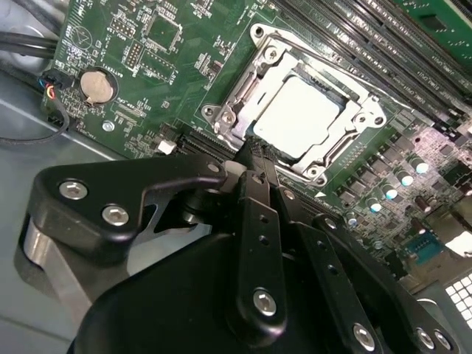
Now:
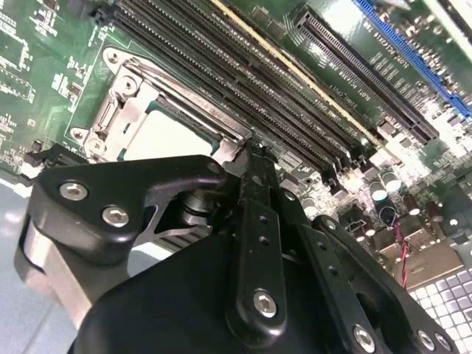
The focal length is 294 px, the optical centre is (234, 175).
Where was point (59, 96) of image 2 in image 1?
[199, 75]
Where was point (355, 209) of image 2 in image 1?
[460, 165]
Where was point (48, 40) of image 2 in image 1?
[201, 22]
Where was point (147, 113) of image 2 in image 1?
[284, 81]
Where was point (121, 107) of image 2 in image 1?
[260, 77]
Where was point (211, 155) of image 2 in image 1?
[335, 119]
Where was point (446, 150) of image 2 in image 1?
out of view
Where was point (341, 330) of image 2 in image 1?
on the gripper
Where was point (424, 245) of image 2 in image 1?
out of view
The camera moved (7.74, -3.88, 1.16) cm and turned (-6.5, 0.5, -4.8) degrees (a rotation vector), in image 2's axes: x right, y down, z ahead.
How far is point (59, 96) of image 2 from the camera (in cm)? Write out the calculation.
Same point in image 1: (199, 75)
Lens distortion: small
Without the rotation = (199, 75) rotated by (6.5, -0.5, 4.8) degrees = (205, 33)
Shift in x = 205 - 59 = 146 px
Pixels from centre = 205 - 234 = -29 px
Depth = (focal length · move right - pixels from centre · move ahead) / shift = (294 · 7.74 - (-29) · 1.16) / 146 = (2275.56 - (-33.64)) / 146 = 2309.2 / 146 = 15.8 cm
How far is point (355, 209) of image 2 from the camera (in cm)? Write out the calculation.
Same point in image 1: (460, 165)
Lens distortion: small
Without the rotation = (460, 165) rotated by (6.5, -0.5, 4.8) degrees = (459, 151)
Shift in x = 459 - 355 = 104 px
Pixels from centre = 459 - 234 = 225 px
Depth = (focal length · move right - pixels from centre · move ahead) / shift = (294 · 7.74 - 225 · 1.16) / 104 = (2275.56 - 261) / 104 = 2014.56 / 104 = 19.4 cm
